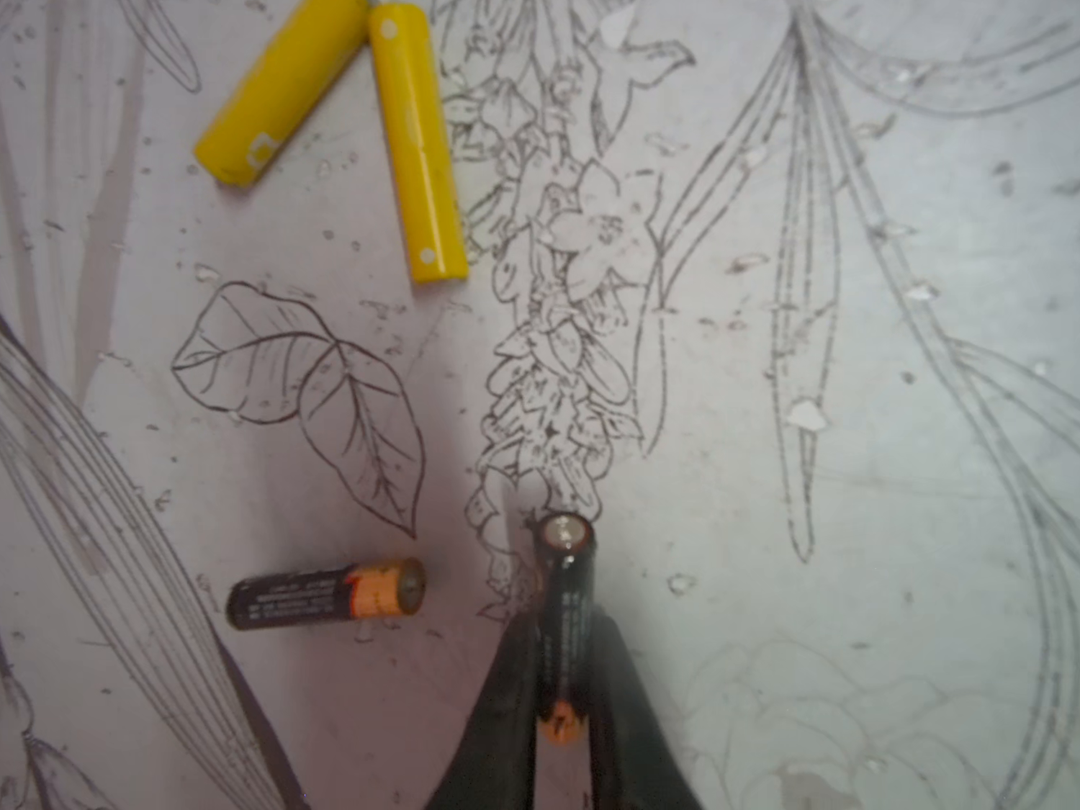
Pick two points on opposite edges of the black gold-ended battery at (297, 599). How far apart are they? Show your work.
True span ≈ 4.4 cm
Opposite edges: (226, 607), (425, 585)
Span in pixels = √((425 − 226)² + (607 − 585)²) = 200 px
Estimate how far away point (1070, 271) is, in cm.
7.3
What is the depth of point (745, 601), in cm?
8.9
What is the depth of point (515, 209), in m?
0.09
